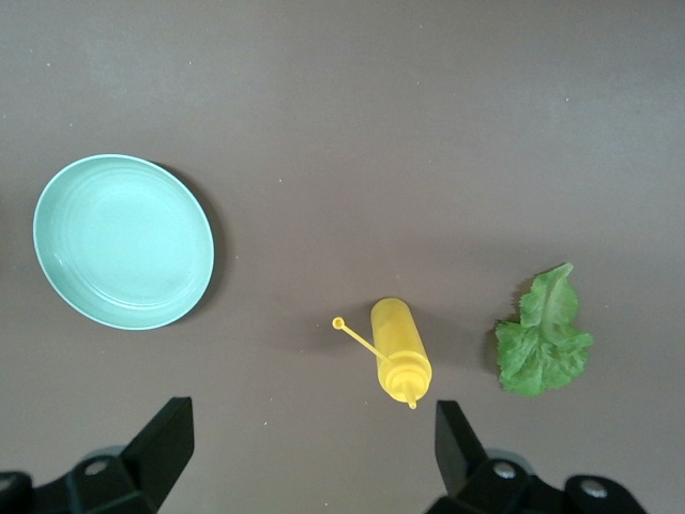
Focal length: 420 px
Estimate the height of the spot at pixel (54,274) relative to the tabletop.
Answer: About 2.2 cm.
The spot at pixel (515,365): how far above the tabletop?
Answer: About 2.2 cm.
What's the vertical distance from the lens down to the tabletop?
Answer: About 46.6 cm.
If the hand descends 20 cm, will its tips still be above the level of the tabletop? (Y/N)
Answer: Y.
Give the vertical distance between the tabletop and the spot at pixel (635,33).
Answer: About 0.0 cm.
